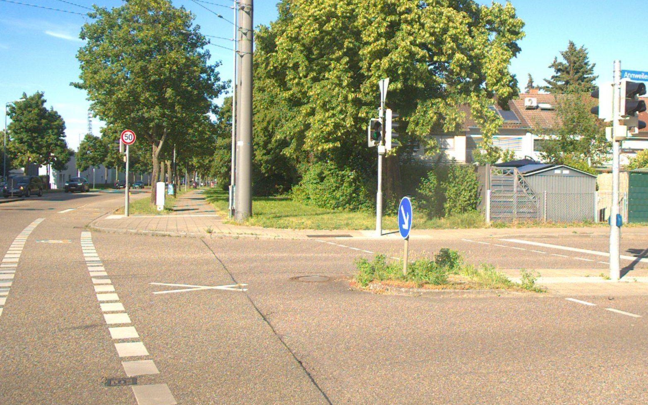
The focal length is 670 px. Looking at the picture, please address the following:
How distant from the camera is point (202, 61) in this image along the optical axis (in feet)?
121

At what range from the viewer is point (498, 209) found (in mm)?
21341

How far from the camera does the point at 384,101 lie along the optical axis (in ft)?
71.0

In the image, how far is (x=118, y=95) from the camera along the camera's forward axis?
3632 cm

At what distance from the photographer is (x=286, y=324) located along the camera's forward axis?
23.8 feet

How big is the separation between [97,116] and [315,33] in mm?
25804

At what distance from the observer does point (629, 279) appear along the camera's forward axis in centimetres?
1060

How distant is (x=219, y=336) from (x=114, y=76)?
33.9 meters

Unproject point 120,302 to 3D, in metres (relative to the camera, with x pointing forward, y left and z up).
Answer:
(8.40, 2.51, -1.17)

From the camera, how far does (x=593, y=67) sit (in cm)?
6972

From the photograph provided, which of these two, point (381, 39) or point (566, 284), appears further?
point (381, 39)

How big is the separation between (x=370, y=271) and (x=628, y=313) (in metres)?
3.70

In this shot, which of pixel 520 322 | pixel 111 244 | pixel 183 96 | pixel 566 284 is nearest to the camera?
pixel 520 322

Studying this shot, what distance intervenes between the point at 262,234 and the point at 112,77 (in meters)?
23.6

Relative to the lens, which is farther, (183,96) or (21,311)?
(183,96)

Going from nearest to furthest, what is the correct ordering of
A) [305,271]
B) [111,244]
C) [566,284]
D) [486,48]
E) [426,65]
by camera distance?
[566,284], [305,271], [111,244], [486,48], [426,65]

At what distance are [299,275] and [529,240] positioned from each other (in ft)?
28.5

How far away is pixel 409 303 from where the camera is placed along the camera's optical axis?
27.9 ft

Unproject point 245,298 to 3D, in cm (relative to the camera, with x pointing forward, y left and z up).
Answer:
(892, 104, -120)

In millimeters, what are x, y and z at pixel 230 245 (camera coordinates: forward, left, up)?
(15696, 2160, -964)

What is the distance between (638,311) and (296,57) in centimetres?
1648

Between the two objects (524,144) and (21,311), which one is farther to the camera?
(524,144)

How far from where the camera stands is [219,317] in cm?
764
